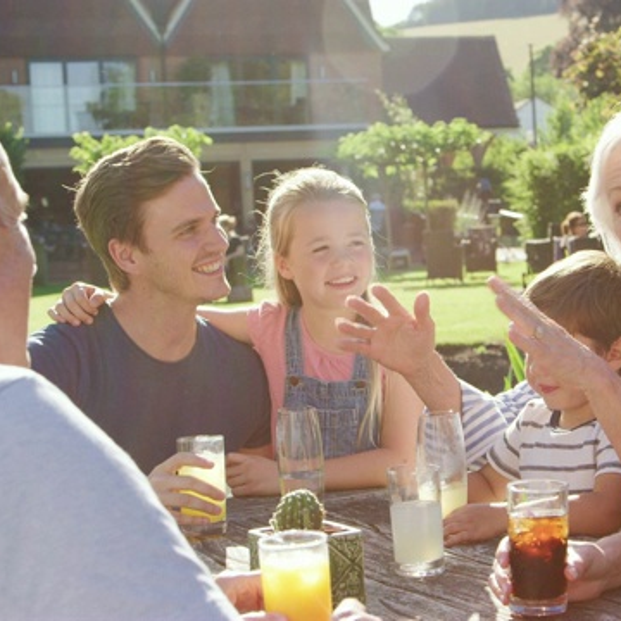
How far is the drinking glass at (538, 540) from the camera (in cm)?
209.8
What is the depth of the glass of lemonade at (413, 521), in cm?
245.3
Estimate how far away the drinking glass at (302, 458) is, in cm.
277.5
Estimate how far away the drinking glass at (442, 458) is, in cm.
267.1
